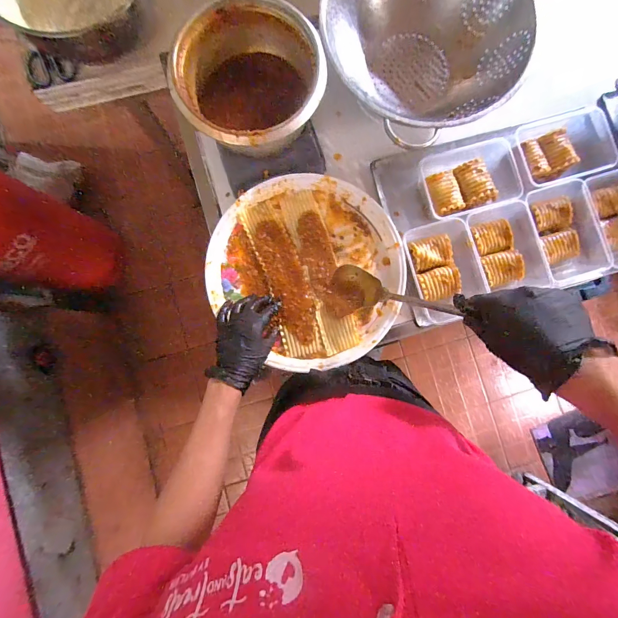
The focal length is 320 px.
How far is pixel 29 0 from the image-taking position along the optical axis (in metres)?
0.603

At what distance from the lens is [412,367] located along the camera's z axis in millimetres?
1456

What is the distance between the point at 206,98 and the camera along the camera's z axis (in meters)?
0.580

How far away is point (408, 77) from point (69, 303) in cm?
117.4

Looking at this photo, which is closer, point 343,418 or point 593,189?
point 343,418

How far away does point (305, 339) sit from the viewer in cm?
58.4

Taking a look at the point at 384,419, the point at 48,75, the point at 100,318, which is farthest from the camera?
the point at 100,318

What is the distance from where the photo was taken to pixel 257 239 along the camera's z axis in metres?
0.591

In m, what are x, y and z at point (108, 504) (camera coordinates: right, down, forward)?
(-0.632, 0.618, 1.017)

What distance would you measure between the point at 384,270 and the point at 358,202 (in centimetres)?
13.5

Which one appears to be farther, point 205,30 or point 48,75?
point 48,75

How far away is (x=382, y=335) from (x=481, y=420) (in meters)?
1.155

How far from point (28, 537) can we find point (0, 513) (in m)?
0.118

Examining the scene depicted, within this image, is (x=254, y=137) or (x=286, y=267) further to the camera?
(x=286, y=267)

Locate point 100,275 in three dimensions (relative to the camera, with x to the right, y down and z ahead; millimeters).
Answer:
(-754, -121, 1176)

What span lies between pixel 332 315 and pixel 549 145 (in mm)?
516

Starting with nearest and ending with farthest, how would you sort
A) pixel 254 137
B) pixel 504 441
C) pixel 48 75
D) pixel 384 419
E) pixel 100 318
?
pixel 384 419
pixel 254 137
pixel 48 75
pixel 100 318
pixel 504 441

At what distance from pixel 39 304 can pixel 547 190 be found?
135.9 centimetres

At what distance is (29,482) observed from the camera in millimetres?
841

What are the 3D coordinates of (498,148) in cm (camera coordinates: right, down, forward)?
(35.7, -30.1, 60.4)

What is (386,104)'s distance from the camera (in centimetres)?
60.9

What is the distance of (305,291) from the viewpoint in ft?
1.941

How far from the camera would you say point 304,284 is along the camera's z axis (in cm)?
59.3
